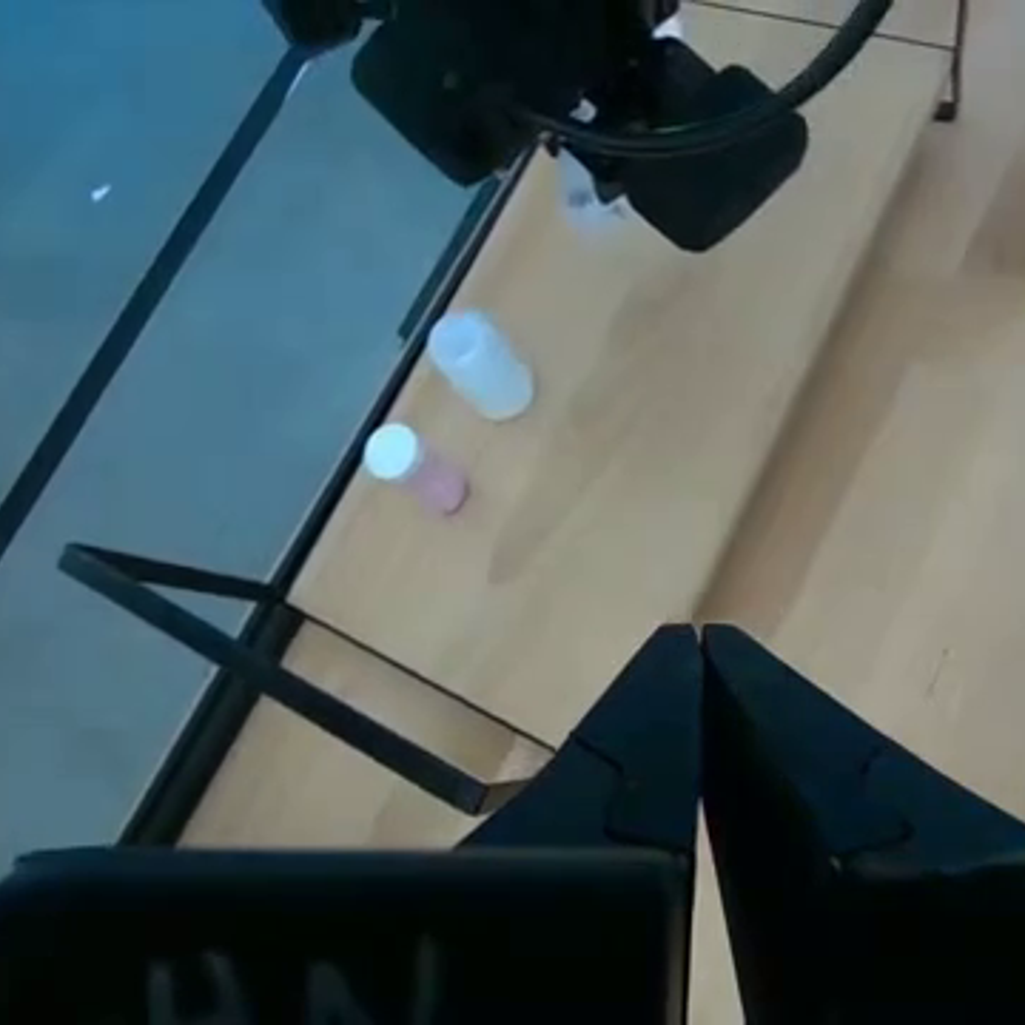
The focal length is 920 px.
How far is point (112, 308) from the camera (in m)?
1.885
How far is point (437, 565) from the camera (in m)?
0.467
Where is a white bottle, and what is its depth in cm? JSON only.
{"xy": [482, 365], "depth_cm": 43.5}
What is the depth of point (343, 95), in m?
1.881
